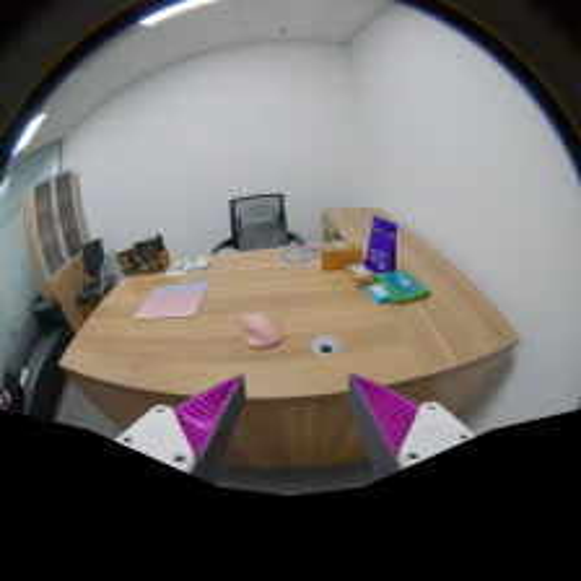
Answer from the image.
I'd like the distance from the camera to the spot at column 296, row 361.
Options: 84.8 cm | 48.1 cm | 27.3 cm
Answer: 48.1 cm
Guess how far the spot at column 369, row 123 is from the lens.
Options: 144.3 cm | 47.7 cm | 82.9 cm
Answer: 144.3 cm
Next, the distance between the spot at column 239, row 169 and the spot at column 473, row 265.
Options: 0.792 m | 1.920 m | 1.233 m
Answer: 1.920 m
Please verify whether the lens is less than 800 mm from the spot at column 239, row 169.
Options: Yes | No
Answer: No
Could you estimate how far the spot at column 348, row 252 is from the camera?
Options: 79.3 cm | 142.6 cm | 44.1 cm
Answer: 79.3 cm
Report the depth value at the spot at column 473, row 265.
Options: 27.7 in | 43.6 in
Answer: 27.7 in
